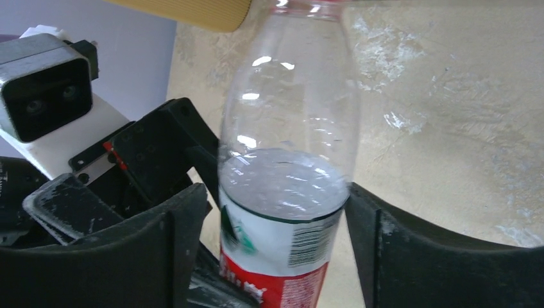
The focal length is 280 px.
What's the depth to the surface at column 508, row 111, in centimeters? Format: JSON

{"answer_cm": 24.5}

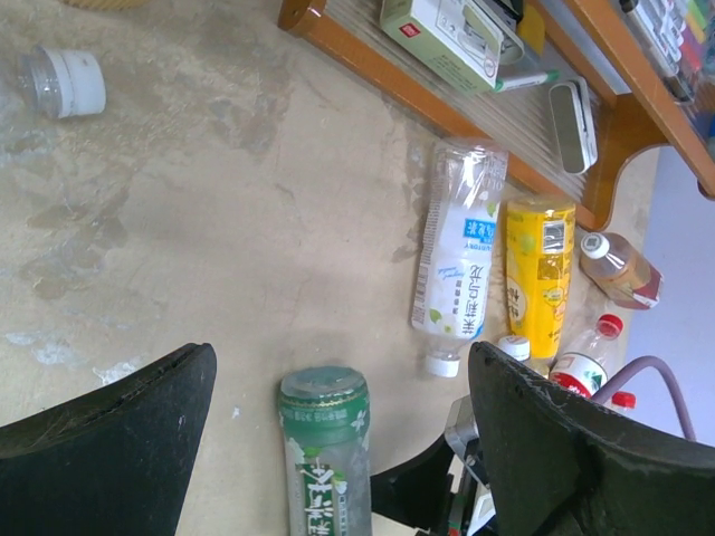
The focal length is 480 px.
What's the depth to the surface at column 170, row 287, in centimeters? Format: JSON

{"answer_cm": 30.5}

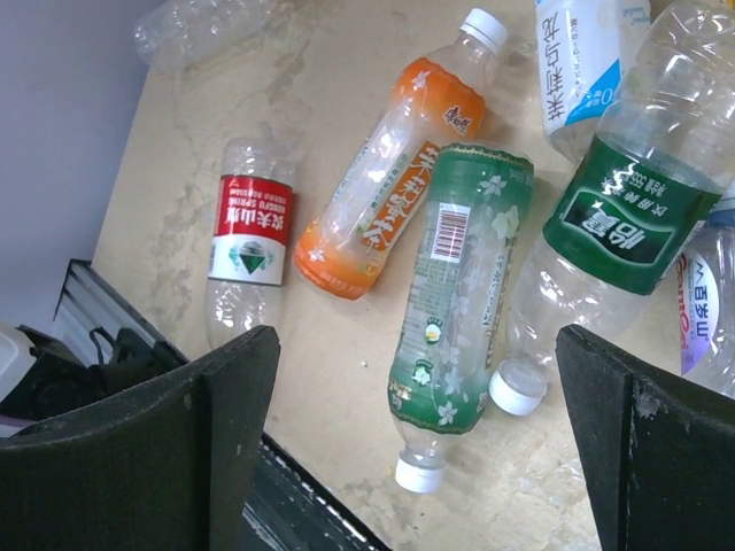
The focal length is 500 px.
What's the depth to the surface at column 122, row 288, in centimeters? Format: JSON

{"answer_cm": 67.4}

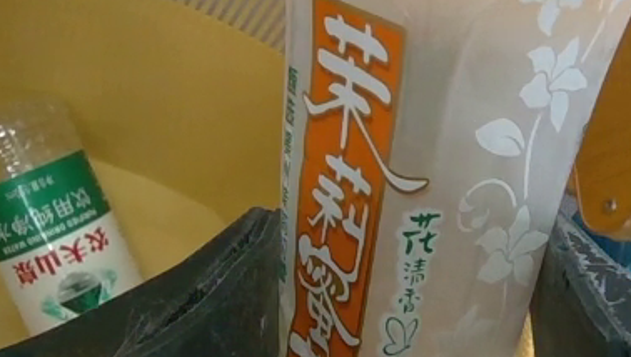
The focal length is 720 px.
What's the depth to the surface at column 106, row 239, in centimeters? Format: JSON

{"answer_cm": 41.3}

